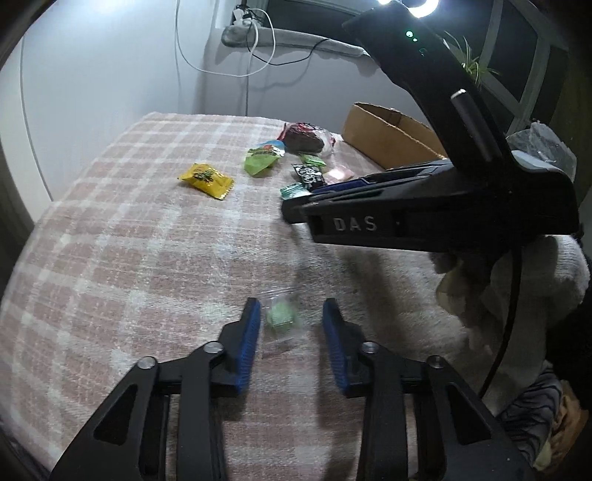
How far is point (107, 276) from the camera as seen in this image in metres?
0.11

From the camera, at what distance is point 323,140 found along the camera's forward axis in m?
0.25

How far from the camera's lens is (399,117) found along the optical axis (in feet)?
1.17

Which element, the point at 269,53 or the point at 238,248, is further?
the point at 269,53

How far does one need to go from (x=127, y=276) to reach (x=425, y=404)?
165 mm

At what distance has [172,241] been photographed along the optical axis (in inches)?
5.48

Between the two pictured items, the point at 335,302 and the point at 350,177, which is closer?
the point at 335,302

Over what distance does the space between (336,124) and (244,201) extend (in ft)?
2.14

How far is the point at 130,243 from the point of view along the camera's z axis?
0.13m

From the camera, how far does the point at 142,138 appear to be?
23.0cm

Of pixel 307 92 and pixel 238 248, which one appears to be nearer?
pixel 238 248

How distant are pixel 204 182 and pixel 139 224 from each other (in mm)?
65

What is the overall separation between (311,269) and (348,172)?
14.8 centimetres

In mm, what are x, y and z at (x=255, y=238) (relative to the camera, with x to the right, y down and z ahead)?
(-25, -5, 155)

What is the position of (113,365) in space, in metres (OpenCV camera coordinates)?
(-0.094, 0.063, 0.079)

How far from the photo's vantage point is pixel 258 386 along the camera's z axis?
9.3 centimetres

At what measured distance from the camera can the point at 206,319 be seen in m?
0.11

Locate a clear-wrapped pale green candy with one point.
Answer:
[282, 318]
